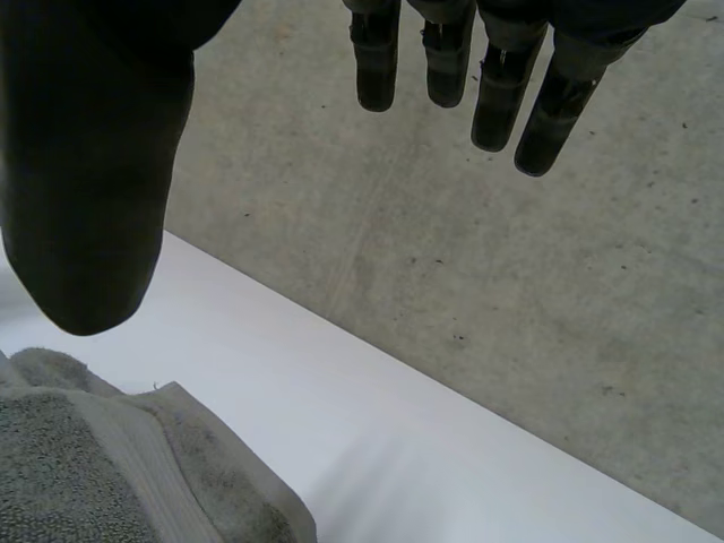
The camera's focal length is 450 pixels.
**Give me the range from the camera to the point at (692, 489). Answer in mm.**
560 millimetres

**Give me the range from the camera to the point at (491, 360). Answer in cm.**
64.5 centimetres

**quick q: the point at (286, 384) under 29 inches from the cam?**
yes

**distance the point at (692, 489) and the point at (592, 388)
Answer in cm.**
16.5 centimetres

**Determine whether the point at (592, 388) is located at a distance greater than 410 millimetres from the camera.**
yes

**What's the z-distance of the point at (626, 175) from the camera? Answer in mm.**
561 millimetres

